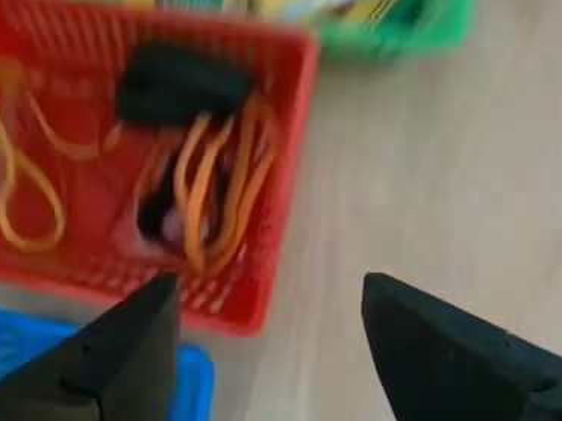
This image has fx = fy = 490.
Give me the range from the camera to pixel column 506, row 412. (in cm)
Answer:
6.4
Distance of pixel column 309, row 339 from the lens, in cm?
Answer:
22.4
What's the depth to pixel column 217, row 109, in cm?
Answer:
20.3
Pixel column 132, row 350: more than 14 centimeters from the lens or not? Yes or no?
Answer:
no
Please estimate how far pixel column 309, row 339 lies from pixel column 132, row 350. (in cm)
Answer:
16.4
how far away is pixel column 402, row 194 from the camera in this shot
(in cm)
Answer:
22.9
